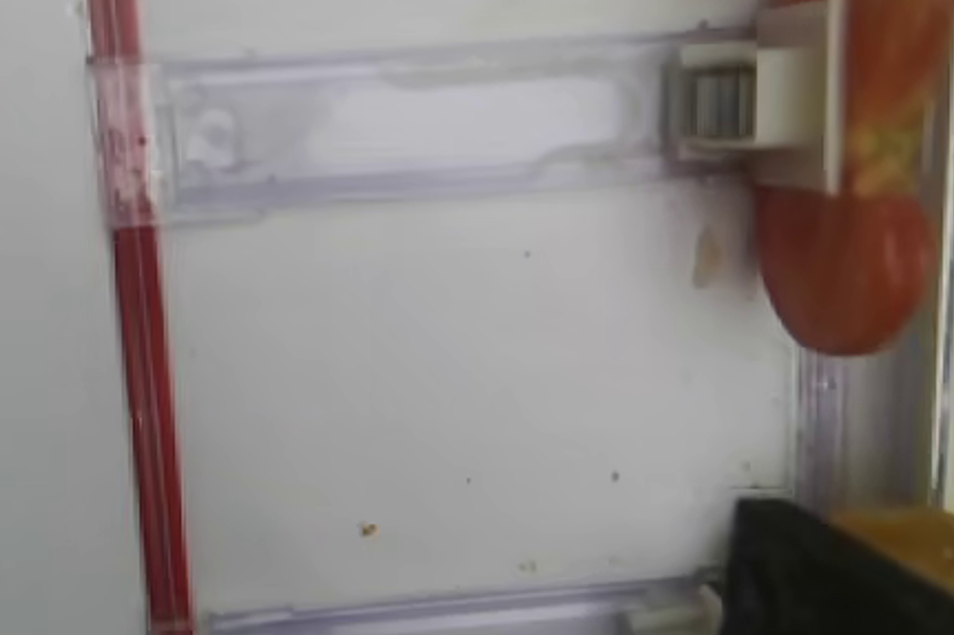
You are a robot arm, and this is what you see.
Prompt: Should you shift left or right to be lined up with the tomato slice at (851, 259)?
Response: Pretty sure it's right.

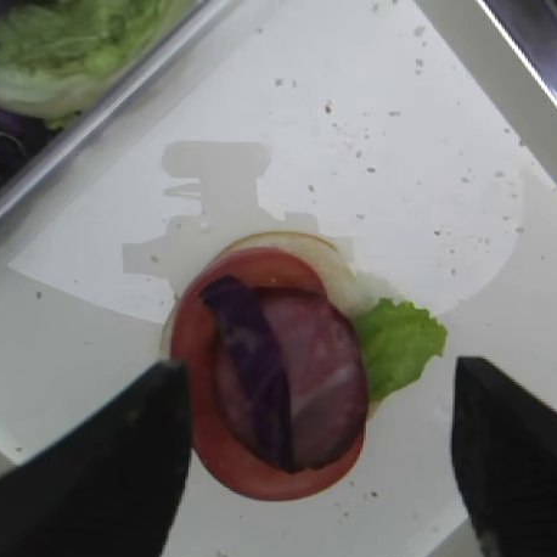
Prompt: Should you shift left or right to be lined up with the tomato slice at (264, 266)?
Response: Pretty sure it's left.

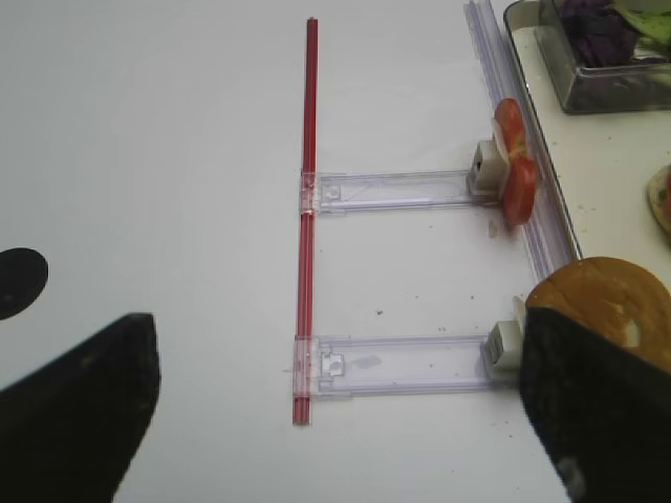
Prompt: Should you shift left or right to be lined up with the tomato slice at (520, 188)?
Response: Pretty sure it's right.

